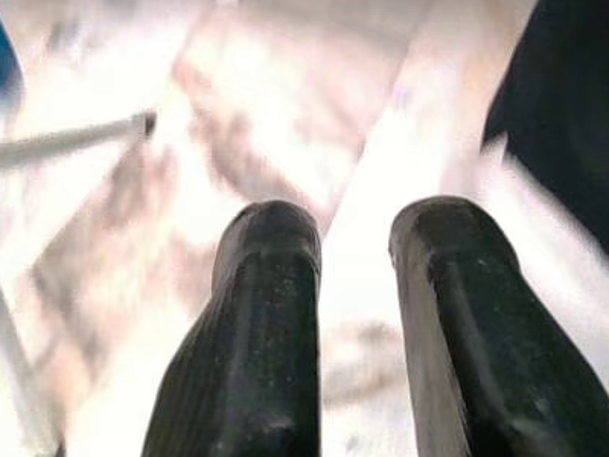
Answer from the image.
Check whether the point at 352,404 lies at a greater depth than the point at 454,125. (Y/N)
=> N
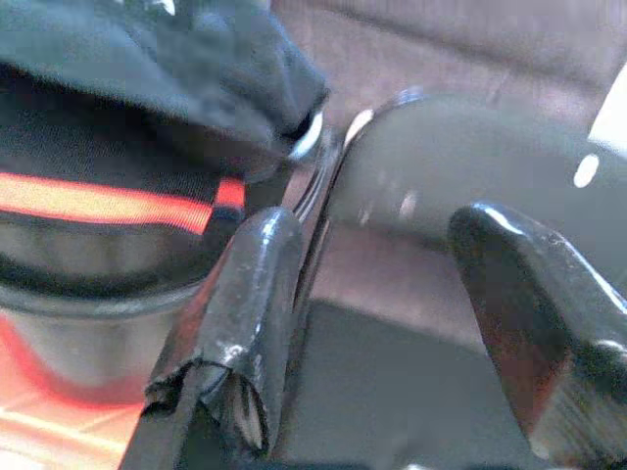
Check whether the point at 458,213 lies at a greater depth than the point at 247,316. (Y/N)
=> Y
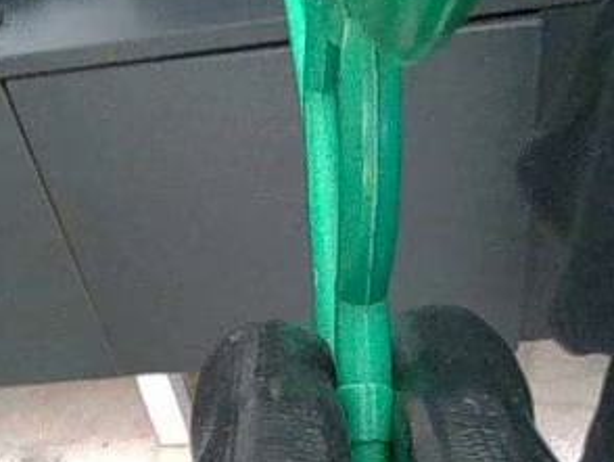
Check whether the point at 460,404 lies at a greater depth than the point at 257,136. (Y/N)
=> N
